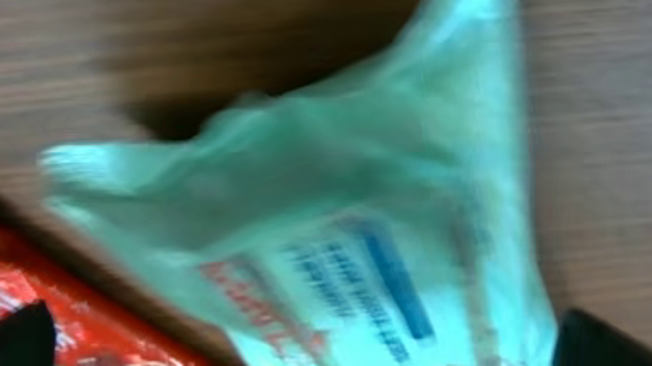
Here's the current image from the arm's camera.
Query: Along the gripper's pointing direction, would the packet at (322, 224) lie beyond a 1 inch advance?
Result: nope
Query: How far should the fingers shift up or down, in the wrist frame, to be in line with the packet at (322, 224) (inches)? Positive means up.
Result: 0.5
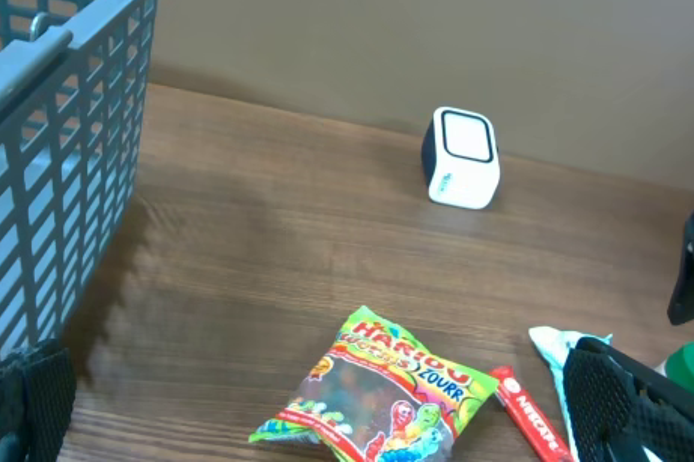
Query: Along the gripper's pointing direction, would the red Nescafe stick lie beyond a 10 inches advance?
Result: nope
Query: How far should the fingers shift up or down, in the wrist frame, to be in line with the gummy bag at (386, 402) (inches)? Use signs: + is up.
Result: -9.1
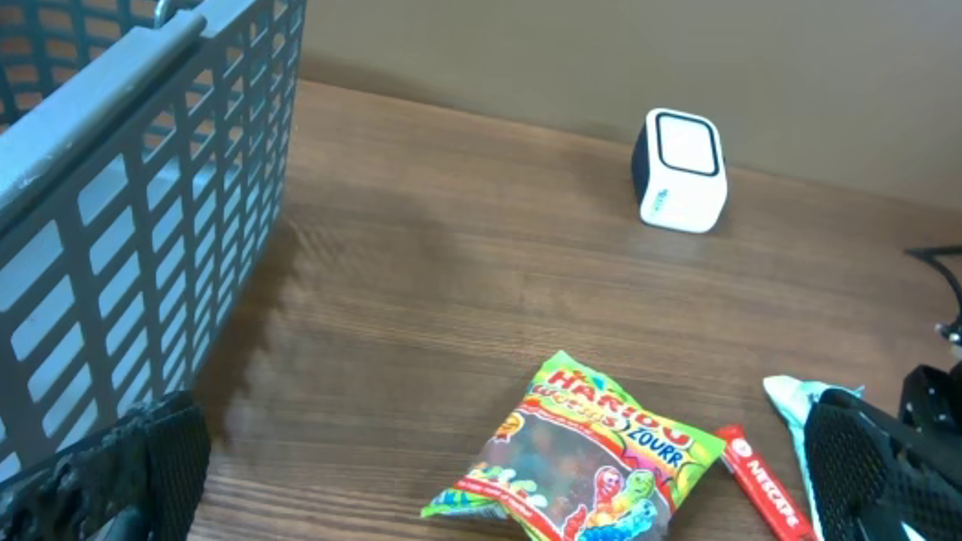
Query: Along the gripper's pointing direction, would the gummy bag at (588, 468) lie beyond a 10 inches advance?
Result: nope
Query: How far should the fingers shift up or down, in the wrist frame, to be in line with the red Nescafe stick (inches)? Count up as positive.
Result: -11.3
